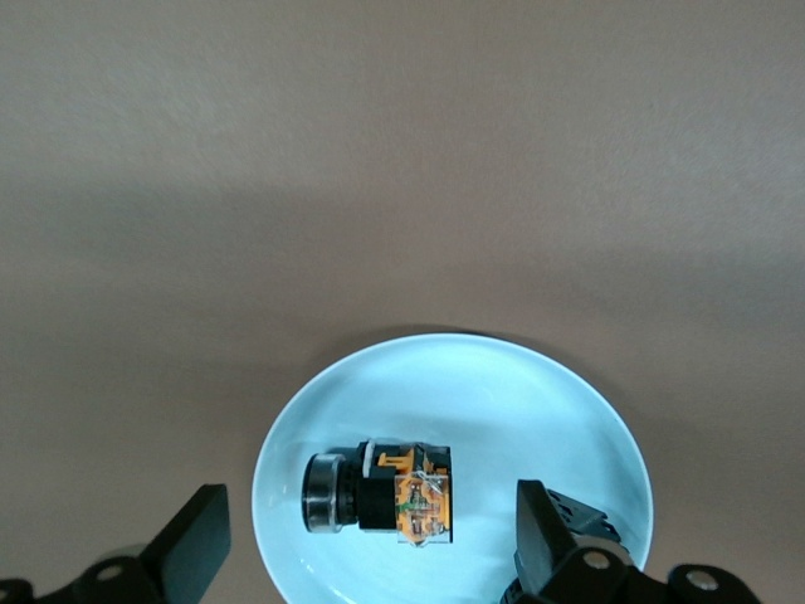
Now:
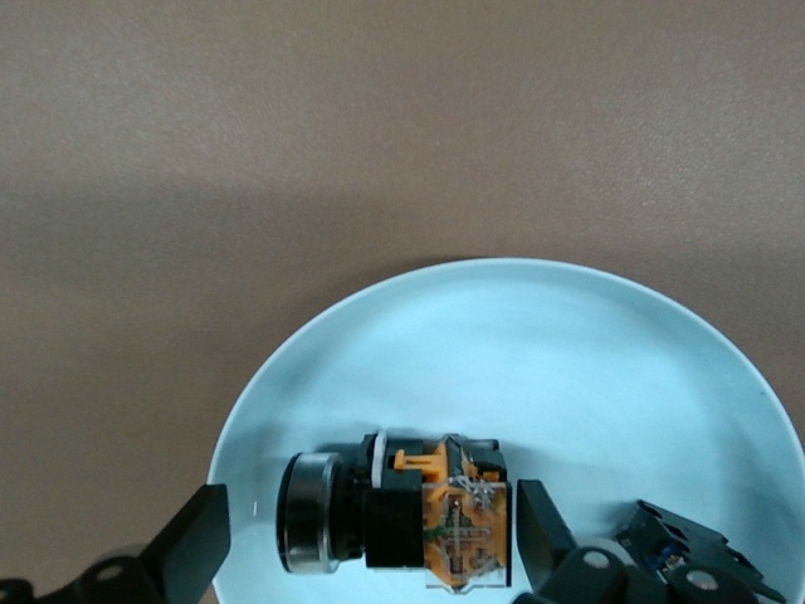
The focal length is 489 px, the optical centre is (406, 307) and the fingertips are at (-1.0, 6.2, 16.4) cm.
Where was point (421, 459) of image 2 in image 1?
[396, 459]
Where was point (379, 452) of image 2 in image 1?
[368, 454]
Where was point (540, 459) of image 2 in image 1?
[478, 459]
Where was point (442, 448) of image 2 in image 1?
[411, 452]
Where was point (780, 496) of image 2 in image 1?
[635, 487]
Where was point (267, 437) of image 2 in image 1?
[294, 442]
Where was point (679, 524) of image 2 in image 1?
[571, 504]
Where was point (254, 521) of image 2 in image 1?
[284, 499]
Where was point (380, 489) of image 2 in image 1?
[368, 478]
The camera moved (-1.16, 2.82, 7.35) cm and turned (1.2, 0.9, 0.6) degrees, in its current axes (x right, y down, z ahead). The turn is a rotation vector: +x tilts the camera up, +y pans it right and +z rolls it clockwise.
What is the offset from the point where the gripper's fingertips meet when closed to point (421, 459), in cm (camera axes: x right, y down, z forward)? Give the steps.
Match in image 1: (396, 459)
Lens distortion: small
Without the rotation = (396, 459) rotated by (-1.2, -0.9, -0.6) degrees = (390, 471)
Parallax in x = 390 − 421 = -31 px
Pixels from centre = 390 − 406 = -16 px
Depth = (focal length × move right − pixels from centre × move ahead) / parallax = (489 × (-1.16) − (-16) × 7.35) / (-31) = (-567.24 − (-117.6)) / (-31) = -449.64 / (-31) = 14.5 cm
Right of the camera = (x − centre x) × depth / focal length = (421 − 406) × 14.5 / 489 = 0.4 cm
Down from the camera = (y − centre y) × depth / focal length = (459 − 307) × 14.5 / 489 = 4.5 cm
From the fingertips = (right, down, depth) − fingertips = (0.4, 4.5, 14.5) − (-1.0, 6.2, 16.4) = (1.4, -1.7, -1.9) cm
Between the fingers? no
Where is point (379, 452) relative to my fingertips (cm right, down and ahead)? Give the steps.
Match in image 1: (368, 454)
Lens distortion: small
Without the rotation = (368, 454) rotated by (-1.2, -0.9, -0.6) degrees = (362, 466)
Parallax in x = 362 − 379 = -17 px
Pixels from centre = 362 − 406 = -44 px
Depth = (focal length × move right − pixels from centre × move ahead) / parallax = (489 × (-1.16) − (-44) × 7.35) / (-17) = (-567.24 − (-323.4)) / (-17) = -243.84 / (-17) = 14.3 cm
Right of the camera = (x − centre x) × depth / focal length = (379 − 406) × 14.3 / 489 = -0.8 cm
Down from the camera = (y − centre y) × depth / focal length = (452 − 307) × 14.3 / 489 = 4.2 cm
From the fingertips = (right, down, depth) − fingertips = (-0.8, 4.2, 14.3) − (-1.0, 6.2, 16.4) = (0.2, -2.0, -2.1) cm
Between the fingers? no
